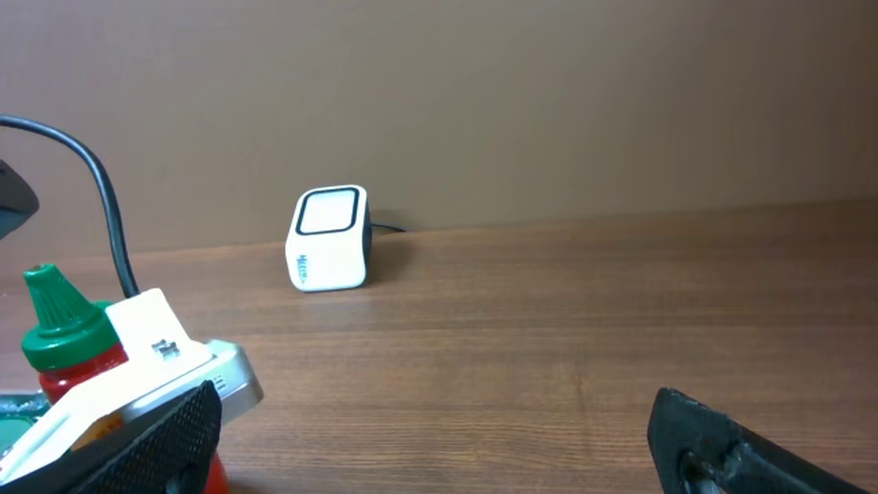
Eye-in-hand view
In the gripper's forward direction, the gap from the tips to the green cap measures 9 cm.
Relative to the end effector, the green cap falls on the left.
